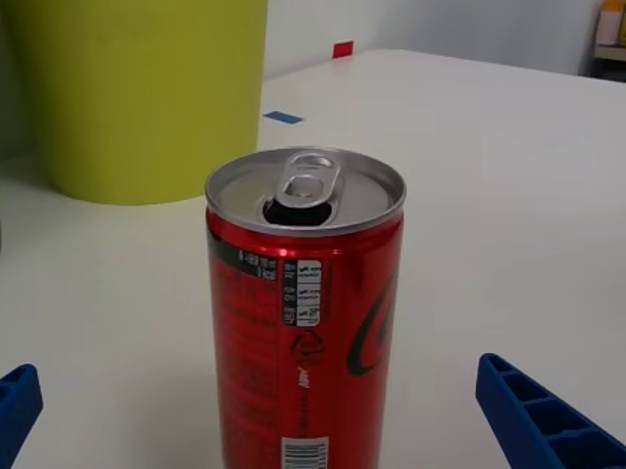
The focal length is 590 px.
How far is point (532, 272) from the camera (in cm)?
30.1
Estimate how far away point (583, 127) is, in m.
0.500
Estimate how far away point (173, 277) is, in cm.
30.6
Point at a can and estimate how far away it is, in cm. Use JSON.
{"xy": [303, 274], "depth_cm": 13.7}
